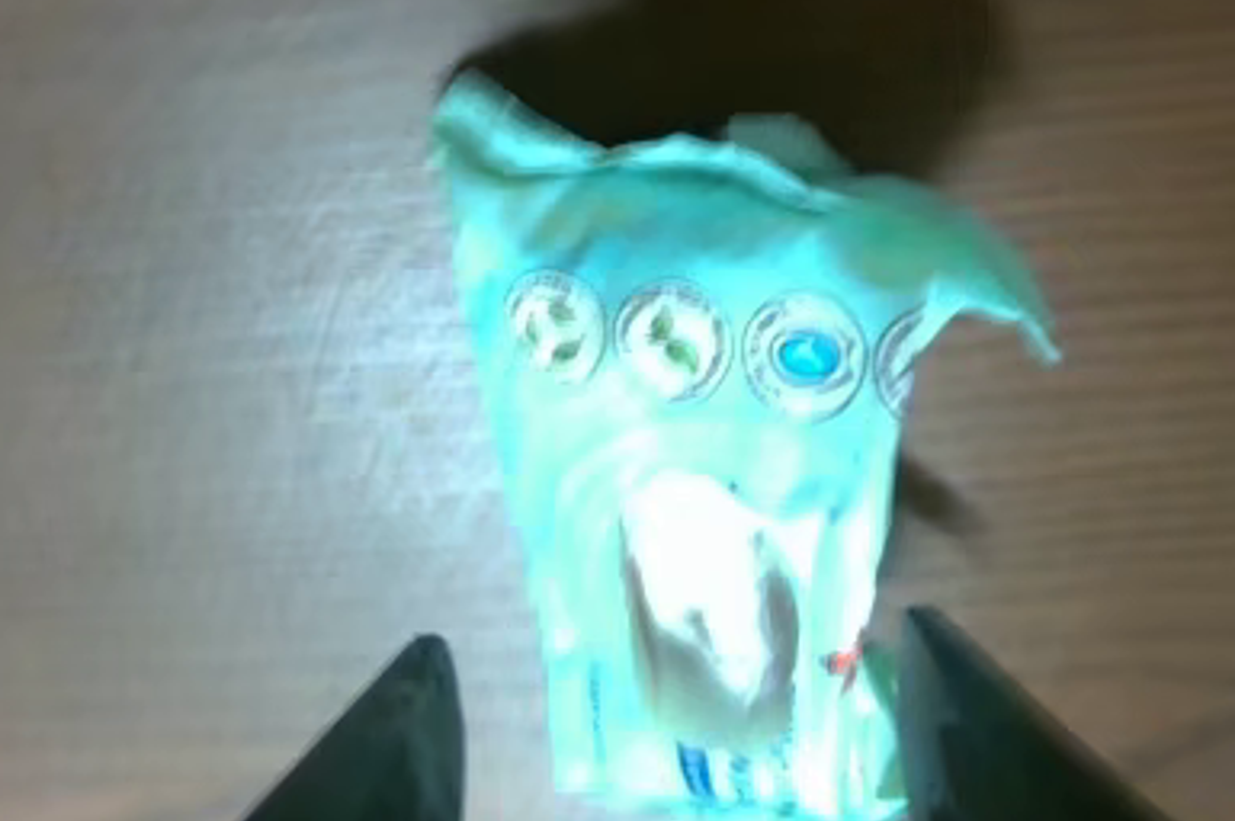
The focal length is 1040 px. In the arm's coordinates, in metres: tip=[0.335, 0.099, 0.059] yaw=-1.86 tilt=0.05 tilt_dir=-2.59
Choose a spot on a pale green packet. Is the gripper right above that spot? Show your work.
Pale green packet: at (710, 283)
Going straight down, the gripper lands at: (642, 604)
Error right in the image: about 0.007 m
Error up in the image: about 0.033 m
Image right, in the arm's axes = (cos(yaw), sin(yaw)) = (cos(-1.86), sin(-1.86)) = (-0.285, -0.958)
Image up, in the arm's axes = (-sin(yaw), cos(yaw)) = (0.958, -0.285)
Move = error right * image right + error up * image up = 0.007 * (-0.285, -0.958) + 0.033 * (0.958, -0.285) = (0.030, -0.016) m
Target = tip + move = (0.335, 0.099) + (0.030, -0.016) = (0.365, 0.083) m
Distance to move = sqrt(0.030^2 + (-0.016)^2) = 0.034 m
Lined up (within 0.02 m)? 0.034 >= 0.02, so no
